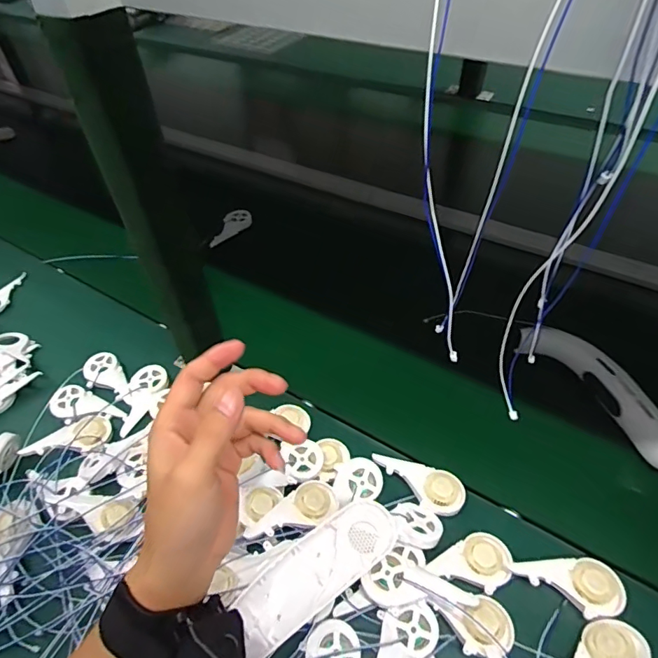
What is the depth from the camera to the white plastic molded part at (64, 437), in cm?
53.1
